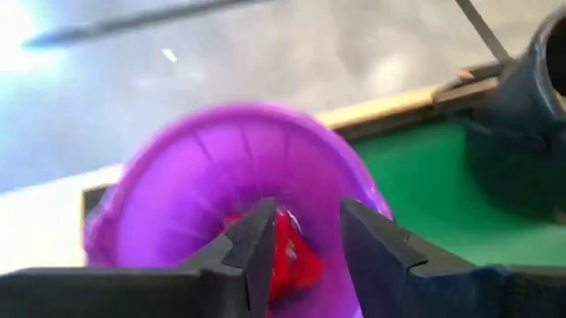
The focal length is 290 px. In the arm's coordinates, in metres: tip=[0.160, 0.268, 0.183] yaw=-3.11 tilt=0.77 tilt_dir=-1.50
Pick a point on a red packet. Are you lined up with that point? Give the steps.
Red packet: at (292, 256)
Spot straight below the gripper: (304, 254)
Error right in the image ≈ -0.011 m
Error up in the image ≈ -0.002 m
Image right, in the arm's axes = (cos(yaw), sin(yaw)) = (cos(-3.11), sin(-3.11)) = (-1.000, -0.032)
Image up, in the arm's axes = (-sin(yaw), cos(yaw)) = (0.032, -1.000)
Move = error right × image right + error up × image up = -0.011 × (-1.000, -0.032) + (-0.002) × (0.032, -1.000) = (0.011, 0.002) m
Goal = tip + move = (0.160, 0.268) + (0.011, 0.002) = (0.171, 0.270) m
Distance to move = √(0.011² + 0.002²) = 0.011 m
Lined up (within 0.02 m)? 0.011 < 0.02, so yes
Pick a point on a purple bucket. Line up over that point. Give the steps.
Purple bucket: at (221, 177)
Spot straight below the gripper: (304, 254)
Error right in the image ≈ -0.070 m
Error up in the image ≈ 0.061 m
Image right, in the arm's axes = (cos(yaw), sin(yaw)) = (cos(-3.11), sin(-3.11)) = (-1.000, -0.032)
Image up, in the arm's axes = (-sin(yaw), cos(yaw)) = (0.032, -1.000)
Move = error right × image right + error up × image up = -0.070 × (-1.000, -0.032) + 0.061 × (0.032, -1.000) = (0.072, -0.059) m
Goal = tip + move = (0.160, 0.268) + (0.072, -0.059) = (0.232, 0.209) m
Distance to move = √(0.072² + (-0.059)²) = 0.093 m
Lined up already (within 0.02 m)? 0.093 ≥ 0.02, so no
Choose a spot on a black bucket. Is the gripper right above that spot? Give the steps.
Black bucket: at (531, 115)
Spot straight below the gripper: (304, 254)
Error right in the image ≈ 0.162 m
Error up in the image ≈ 0.085 m
Image right, in the arm's axes = (cos(yaw), sin(yaw)) = (cos(-3.11), sin(-3.11)) = (-1.000, -0.032)
Image up, in the arm's axes = (-sin(yaw), cos(yaw)) = (0.032, -1.000)
Move = error right × image right + error up × image up = 0.162 × (-1.000, -0.032) + 0.085 × (0.032, -1.000) = (-0.159, -0.090) m
Goal = tip + move = (0.160, 0.268) + (-0.159, -0.090) = (0.001, 0.178) m
Distance to move = √((-0.159)² + (-0.090)²) = 0.183 m
Lined up (within 0.02 m)? 0.183 ≥ 0.02, so no
